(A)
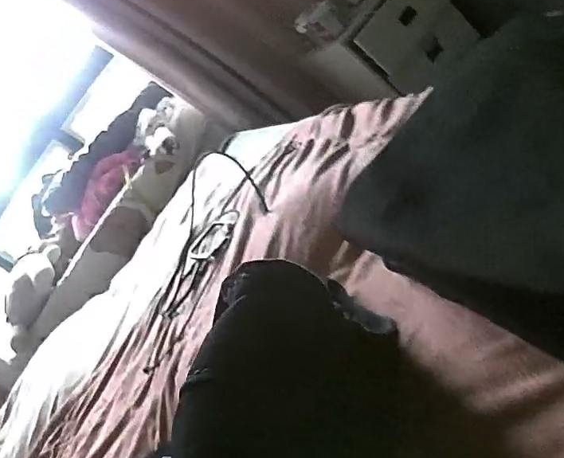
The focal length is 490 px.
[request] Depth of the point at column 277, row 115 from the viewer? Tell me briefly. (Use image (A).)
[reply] Approximately 1.49 m.
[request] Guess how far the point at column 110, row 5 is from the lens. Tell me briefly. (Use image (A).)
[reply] Roughly 1.26 m from the viewpoint.
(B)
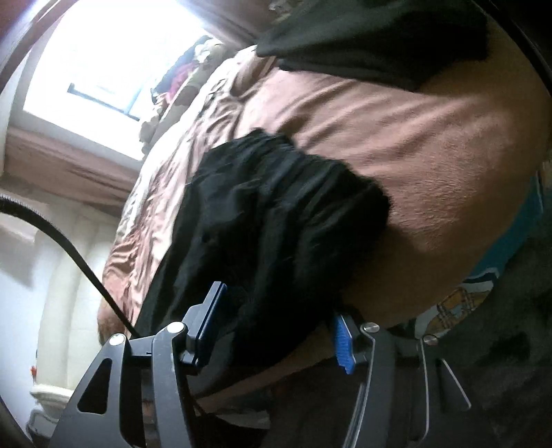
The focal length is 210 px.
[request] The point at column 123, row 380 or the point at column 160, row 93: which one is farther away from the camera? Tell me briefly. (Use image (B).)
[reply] Probably the point at column 160, row 93.
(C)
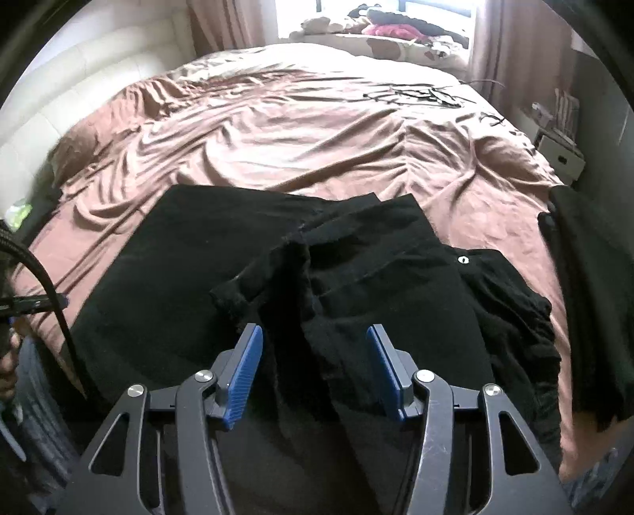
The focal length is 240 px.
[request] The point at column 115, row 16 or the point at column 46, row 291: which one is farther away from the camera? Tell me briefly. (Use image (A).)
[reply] Looks like the point at column 46, row 291.
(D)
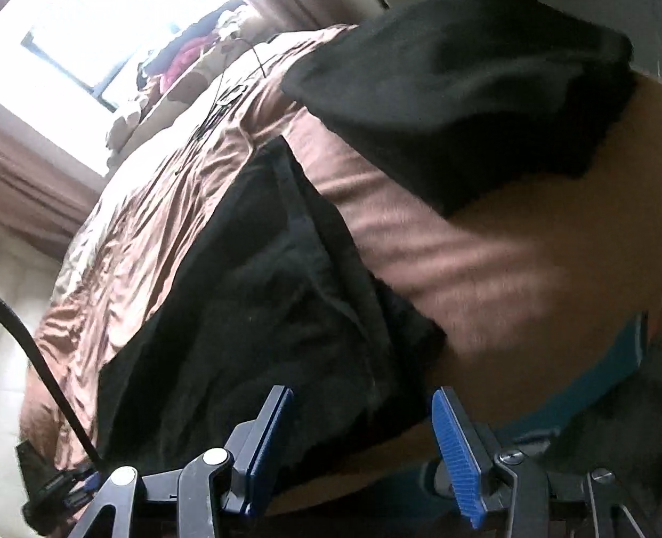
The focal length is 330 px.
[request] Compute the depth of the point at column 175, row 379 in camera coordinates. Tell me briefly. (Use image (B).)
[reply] The depth is 0.05 m.
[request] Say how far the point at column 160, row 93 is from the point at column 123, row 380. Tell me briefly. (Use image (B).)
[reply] Roughly 1.92 m.
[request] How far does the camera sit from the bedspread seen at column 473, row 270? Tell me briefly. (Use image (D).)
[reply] Close to 0.20 m.
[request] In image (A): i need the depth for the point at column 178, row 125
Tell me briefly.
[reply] Its depth is about 1.55 m.
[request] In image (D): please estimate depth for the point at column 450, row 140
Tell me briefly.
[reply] It's 0.19 m away.
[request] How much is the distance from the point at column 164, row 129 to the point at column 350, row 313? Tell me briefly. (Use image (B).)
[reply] It's about 1.67 m.
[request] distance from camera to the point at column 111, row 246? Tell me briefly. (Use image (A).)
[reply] It's about 1.51 m away.
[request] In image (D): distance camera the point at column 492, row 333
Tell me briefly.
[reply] It's 0.18 m away.
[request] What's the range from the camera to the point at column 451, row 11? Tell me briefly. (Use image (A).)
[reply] I'd estimate 1.36 m.
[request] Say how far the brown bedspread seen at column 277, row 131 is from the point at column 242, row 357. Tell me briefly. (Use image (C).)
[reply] Around 0.43 m, point to point.
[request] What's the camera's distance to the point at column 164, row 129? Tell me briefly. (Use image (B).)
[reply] 1.32 m from the camera.
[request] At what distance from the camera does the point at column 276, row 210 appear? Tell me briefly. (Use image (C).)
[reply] Roughly 0.27 m from the viewpoint.
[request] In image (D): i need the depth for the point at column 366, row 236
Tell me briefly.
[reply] Its depth is about 0.26 m.
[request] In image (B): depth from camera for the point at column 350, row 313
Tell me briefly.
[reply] Its depth is about 0.09 m.
